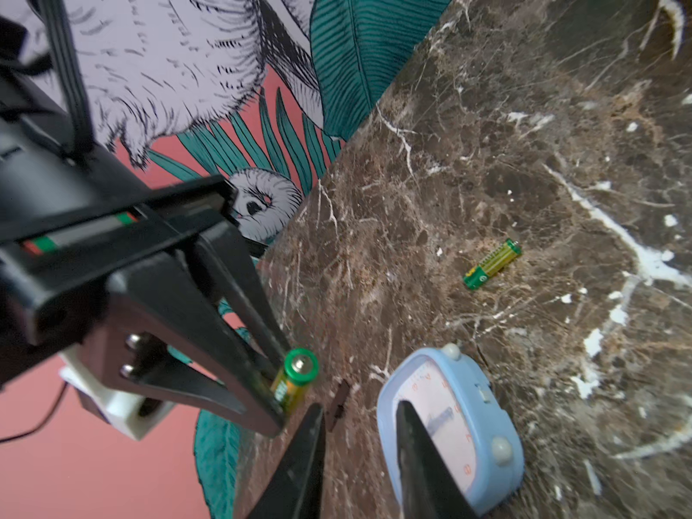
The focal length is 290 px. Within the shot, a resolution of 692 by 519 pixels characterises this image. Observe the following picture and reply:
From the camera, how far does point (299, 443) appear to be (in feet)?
0.25

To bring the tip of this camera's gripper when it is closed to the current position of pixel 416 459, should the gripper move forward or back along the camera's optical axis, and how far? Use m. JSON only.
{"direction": "back", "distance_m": 0.026}

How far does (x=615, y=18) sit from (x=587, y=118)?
80 millimetres

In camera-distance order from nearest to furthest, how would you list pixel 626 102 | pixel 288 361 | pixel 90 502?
pixel 288 361, pixel 626 102, pixel 90 502

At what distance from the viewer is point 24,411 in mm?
436

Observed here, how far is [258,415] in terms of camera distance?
0.12 metres

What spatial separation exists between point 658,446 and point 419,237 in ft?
0.72

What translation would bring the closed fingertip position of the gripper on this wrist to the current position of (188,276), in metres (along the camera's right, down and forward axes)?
(-0.061, -0.042, 0.012)

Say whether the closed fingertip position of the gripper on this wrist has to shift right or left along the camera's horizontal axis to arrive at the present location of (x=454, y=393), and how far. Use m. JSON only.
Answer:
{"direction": "right", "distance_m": 0.063}

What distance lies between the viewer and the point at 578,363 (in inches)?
6.82

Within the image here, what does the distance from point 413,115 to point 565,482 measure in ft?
1.25

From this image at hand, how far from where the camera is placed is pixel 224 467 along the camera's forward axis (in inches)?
20.93

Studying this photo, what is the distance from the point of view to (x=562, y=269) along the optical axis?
19.4cm

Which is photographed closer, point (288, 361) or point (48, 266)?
point (48, 266)

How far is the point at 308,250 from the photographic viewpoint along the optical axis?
535 mm

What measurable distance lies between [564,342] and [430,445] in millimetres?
161

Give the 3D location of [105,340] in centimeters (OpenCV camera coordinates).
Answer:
(-8.4, 2.6, 10.7)

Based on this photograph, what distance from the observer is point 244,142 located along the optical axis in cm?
60.5

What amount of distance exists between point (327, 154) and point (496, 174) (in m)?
0.45

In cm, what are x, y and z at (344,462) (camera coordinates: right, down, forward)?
(-0.1, 19.8, 31.0)

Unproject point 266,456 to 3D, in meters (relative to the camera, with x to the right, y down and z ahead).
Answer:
(-0.116, 0.269, 0.440)

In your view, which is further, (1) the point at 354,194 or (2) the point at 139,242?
(1) the point at 354,194

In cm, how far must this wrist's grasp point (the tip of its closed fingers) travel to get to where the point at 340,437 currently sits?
26.5

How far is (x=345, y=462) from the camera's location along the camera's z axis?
309 mm

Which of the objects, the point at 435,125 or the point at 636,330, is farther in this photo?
the point at 435,125

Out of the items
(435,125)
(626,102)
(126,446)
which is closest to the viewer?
(626,102)

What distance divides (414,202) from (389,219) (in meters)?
0.04
